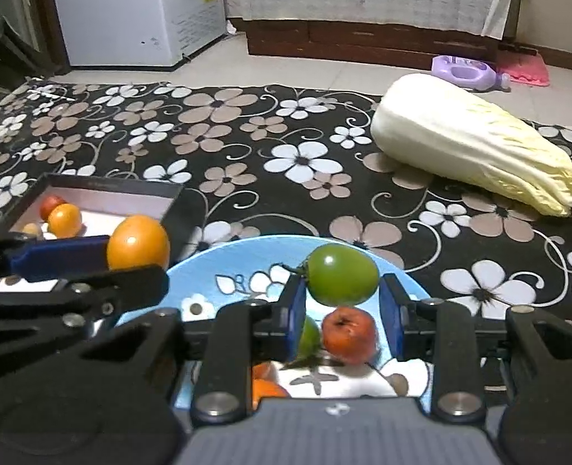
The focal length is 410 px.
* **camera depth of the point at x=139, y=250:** 0.6 feet
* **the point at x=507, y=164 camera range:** 1.0 feet
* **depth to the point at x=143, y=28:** 5.7 feet
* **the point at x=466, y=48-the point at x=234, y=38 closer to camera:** the point at x=466, y=48
